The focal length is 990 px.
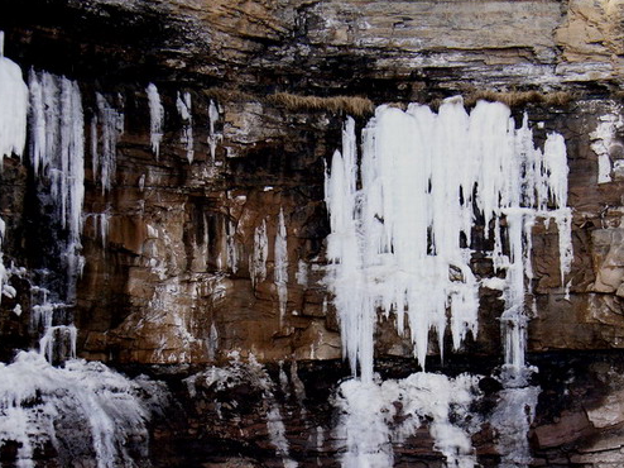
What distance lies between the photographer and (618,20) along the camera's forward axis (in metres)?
19.1

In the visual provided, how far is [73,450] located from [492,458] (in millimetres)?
7504

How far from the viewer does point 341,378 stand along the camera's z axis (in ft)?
60.4

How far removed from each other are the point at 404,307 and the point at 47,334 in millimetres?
6511

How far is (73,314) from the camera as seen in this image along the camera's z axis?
1627cm

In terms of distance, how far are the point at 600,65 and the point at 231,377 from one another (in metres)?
9.20

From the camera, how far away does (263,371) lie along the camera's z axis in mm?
18027

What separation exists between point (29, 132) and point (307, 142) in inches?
204

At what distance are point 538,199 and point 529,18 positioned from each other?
3.65m

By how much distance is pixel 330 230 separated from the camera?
18.6 metres

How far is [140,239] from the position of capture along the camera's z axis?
17.1 meters

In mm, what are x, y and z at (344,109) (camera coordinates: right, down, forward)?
(606, -2347, 18667)

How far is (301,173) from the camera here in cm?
1855

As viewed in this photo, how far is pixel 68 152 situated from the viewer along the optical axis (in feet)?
54.0

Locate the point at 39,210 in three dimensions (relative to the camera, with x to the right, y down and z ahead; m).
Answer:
(-4.45, -0.38, 16.04)

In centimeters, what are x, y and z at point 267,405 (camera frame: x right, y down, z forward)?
(-81, 309, 1783)

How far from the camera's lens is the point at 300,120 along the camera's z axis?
18.5 meters

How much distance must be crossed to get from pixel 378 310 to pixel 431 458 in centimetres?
283
